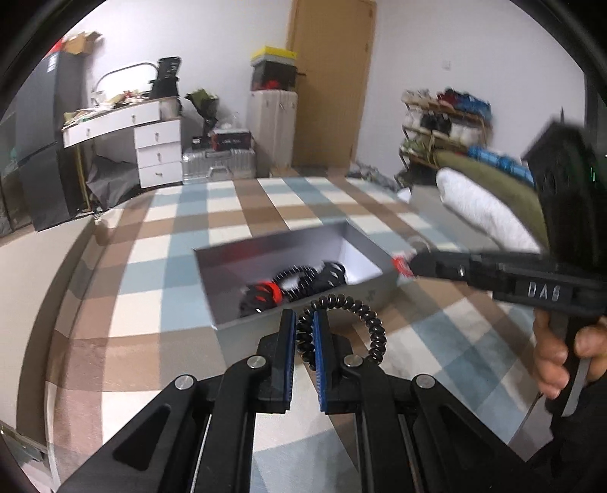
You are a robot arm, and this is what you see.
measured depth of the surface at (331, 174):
213.2 centimeters
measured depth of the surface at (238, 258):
22.9 centimeters
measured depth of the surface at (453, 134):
107.8 centimeters
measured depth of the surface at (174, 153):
131.8 centimeters
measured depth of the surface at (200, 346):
18.7 centimeters
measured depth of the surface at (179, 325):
20.1 centimeters
